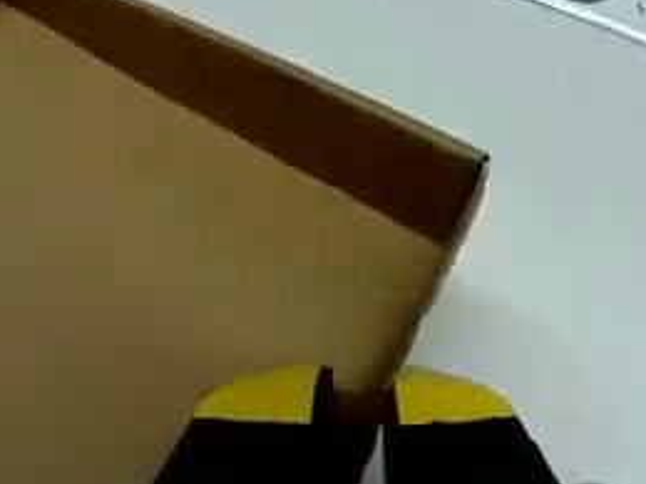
Of the surface at <448, 328> and the surface at <294, 132>, which has the smaller depth?
=> the surface at <294, 132>
How far does the surface at <289, 346> lie from the point of view of this shot?
=> 14.2 cm
What is the Euclidean distance between the surface at <448, 328> and the surface at <294, 132>?
=> 9.8 cm
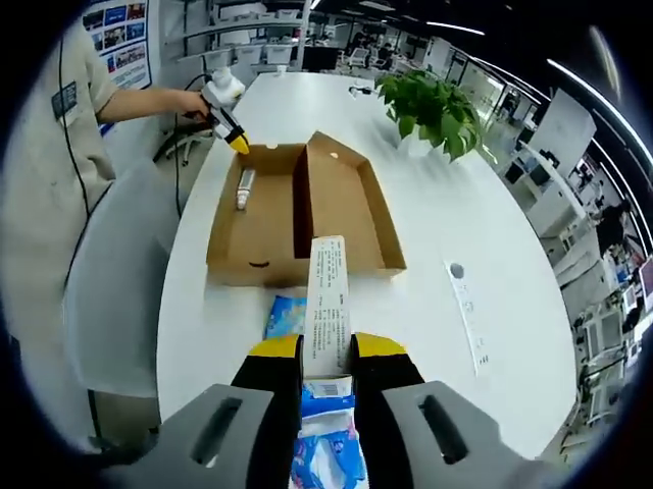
Of the box at <296, 208> and the long white printed carton at <328, 295>, which has the smaller depth?
=> the long white printed carton
How far does the blue soft pack at <287, 317> lie from the point of view of this shot?
=> 28.1 cm
What is the Euclidean distance between the long white printed carton at <328, 295> and the blue soft pack at <287, 317>?
=> 17.7 cm
